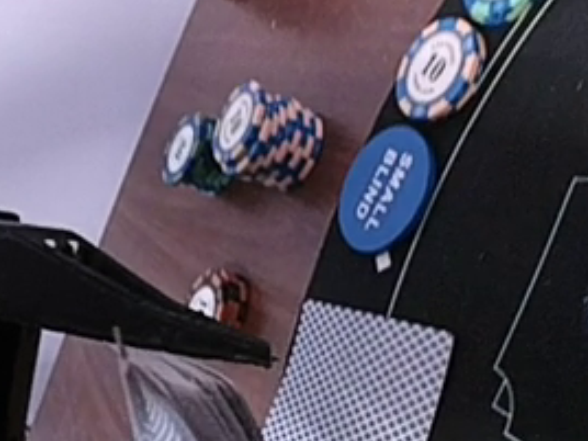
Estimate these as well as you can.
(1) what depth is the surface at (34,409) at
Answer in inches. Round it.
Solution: 22 in or so.
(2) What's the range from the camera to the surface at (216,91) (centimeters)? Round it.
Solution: I'd estimate 45 cm.
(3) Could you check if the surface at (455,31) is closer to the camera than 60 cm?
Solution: Yes
